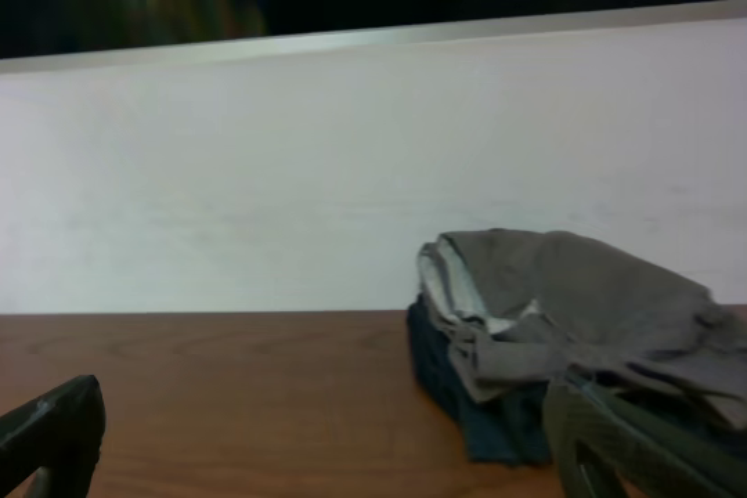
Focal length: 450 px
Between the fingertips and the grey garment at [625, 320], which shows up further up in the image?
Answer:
the grey garment at [625, 320]
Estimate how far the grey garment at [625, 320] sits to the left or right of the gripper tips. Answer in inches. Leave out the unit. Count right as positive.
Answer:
+11.0
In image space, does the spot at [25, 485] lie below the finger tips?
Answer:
yes
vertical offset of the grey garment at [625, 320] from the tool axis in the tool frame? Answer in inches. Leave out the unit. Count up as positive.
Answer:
-6.3
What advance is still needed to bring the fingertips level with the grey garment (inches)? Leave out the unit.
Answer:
10.8
